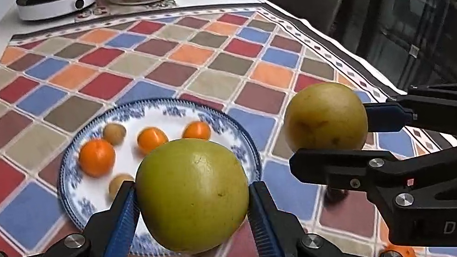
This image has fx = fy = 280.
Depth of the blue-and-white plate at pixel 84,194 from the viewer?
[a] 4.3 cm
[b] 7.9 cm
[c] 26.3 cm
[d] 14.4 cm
[c]
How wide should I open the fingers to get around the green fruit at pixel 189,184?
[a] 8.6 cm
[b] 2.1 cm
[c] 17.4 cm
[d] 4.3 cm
[d]
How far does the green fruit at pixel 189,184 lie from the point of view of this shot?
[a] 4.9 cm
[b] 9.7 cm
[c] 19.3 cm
[b]
